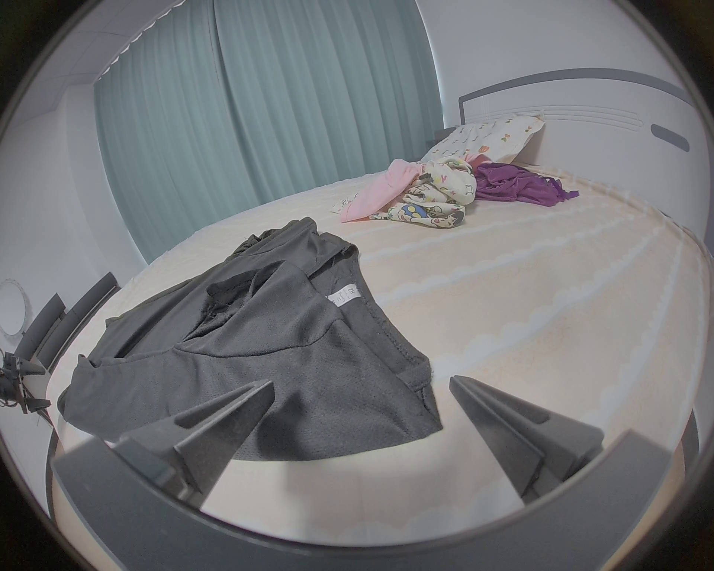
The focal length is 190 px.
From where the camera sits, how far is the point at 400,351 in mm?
115

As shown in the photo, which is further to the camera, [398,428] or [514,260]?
[514,260]

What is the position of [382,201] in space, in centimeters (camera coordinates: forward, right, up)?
(31.1, 4.3, 14.4)

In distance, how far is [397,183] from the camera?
29.9 centimetres

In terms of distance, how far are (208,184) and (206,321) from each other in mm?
1827

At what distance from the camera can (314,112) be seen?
43.41 inches

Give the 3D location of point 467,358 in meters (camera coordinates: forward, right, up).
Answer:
(0.102, 0.066, -0.044)

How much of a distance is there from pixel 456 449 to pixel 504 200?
0.431 m

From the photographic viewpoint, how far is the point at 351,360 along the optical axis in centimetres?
11.5

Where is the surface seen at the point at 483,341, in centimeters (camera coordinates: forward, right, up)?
(10.8, 8.2, -3.6)

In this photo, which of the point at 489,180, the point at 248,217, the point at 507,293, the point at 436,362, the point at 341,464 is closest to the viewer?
the point at 341,464

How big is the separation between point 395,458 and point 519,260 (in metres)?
0.206

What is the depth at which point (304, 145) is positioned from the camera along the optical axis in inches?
48.73

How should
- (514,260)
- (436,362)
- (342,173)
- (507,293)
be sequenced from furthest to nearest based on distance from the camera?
(342,173)
(514,260)
(507,293)
(436,362)

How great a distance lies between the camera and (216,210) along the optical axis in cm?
142.3

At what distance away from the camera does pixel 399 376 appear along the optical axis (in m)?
0.099

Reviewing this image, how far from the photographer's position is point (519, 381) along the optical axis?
0.262 ft

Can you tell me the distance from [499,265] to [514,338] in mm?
91

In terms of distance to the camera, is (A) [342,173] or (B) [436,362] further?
(A) [342,173]

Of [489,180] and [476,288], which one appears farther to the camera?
[489,180]

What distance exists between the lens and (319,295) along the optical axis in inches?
6.96

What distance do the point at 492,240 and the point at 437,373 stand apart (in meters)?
0.190

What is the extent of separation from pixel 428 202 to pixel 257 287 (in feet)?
0.878
